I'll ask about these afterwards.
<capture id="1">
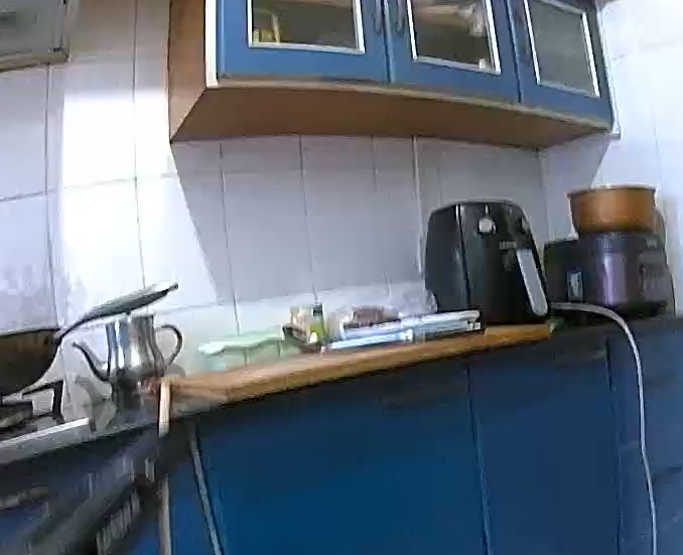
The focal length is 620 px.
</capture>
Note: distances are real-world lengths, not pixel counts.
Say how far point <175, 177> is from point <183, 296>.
Taking depth into account, point <175, 177> and point <183, 296> are 0.3 metres apart.
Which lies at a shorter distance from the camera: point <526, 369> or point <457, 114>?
Between point <526, 369> and point <457, 114>, the lens is nearest to point <526, 369>.
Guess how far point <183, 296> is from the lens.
The camera sees point <183, 296> at a depth of 1.3 metres.
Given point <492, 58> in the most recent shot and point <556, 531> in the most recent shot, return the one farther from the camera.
Of point <492, 58> in the most recent shot and point <556, 531> in the most recent shot, the more remote from the camera is point <492, 58> in the most recent shot.
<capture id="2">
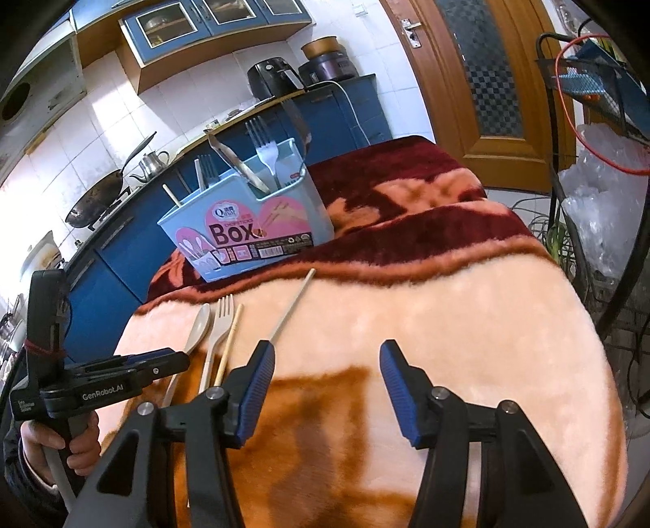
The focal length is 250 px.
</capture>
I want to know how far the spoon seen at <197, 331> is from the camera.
From the lens, the spoon seen at <197, 331> is about 0.2 metres away.
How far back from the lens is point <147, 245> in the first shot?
The z-distance from the camera to point <147, 245> in the first shot is 1.3 metres.
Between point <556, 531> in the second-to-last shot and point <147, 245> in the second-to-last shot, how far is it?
In the real scene, point <147, 245> in the second-to-last shot and point <556, 531> in the second-to-last shot are separated by 1.0 metres, point to point.
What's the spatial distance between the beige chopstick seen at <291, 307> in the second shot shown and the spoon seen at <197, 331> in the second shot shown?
The distance from the beige chopstick seen at <291, 307> in the second shot shown to the spoon seen at <197, 331> in the second shot shown is 0.1 metres.
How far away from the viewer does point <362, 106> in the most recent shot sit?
The distance from the camera to point <362, 106> in the most recent shot is 1.1 metres.
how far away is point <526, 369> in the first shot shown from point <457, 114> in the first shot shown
Going straight from point <457, 114> in the first shot shown to point <526, 369> in the first shot shown covers 0.7 metres.
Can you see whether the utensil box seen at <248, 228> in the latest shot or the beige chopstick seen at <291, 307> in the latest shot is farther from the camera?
Of the utensil box seen at <248, 228> in the latest shot and the beige chopstick seen at <291, 307> in the latest shot, the more distant from the viewpoint is the utensil box.
